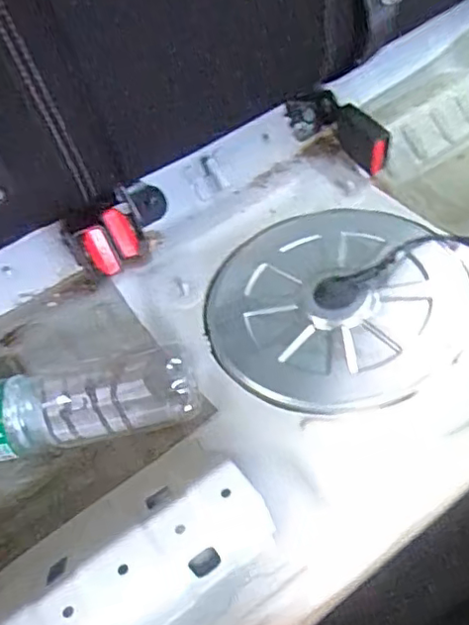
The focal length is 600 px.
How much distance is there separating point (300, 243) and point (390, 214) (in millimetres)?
111

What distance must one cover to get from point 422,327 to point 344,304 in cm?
8.2

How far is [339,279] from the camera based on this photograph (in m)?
0.616

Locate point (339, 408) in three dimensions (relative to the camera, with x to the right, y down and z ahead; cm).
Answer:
(9.6, 8.8, 53.5)

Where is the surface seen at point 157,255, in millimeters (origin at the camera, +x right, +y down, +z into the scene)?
(-84, -63, 708)

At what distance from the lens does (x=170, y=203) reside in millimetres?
740

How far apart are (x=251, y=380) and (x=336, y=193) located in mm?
277

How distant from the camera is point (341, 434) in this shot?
20.50 inches

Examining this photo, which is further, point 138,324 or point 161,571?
point 138,324

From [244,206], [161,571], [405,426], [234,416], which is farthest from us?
[244,206]

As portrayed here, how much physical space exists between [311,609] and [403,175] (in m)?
0.560

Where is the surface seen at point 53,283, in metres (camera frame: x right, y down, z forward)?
(-0.197, -0.029, 0.701)

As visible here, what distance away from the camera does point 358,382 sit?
1.789ft

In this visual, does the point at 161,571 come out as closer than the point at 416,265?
Yes

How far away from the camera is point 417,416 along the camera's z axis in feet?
1.678

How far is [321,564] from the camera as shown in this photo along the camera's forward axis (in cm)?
45.6

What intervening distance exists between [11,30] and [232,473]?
0.388 meters

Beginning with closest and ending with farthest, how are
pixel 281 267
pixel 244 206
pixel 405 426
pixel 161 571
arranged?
pixel 161 571, pixel 405 426, pixel 281 267, pixel 244 206

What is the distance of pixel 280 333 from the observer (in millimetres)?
602

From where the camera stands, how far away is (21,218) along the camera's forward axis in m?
0.617

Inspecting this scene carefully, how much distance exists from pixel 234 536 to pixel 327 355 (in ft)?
0.676

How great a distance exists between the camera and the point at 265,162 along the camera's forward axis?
0.769 m

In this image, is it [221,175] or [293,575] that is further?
[221,175]
